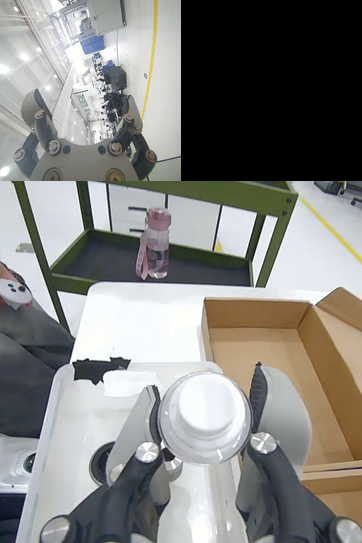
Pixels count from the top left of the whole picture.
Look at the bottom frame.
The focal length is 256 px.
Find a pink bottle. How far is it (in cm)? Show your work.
Pixel: (154, 244)
Edges: (139, 243), (168, 245)
Apparent size = sqrt((168 - 139)^2 + (245 - 243)^2) = 29 px
True size: about 9.6 cm
Distance from the camera = focal length * true size / apparent size = 256 * 9.6 / 29 = 84.7 cm
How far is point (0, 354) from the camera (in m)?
0.526
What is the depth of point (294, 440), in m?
0.102
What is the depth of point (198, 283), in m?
0.920
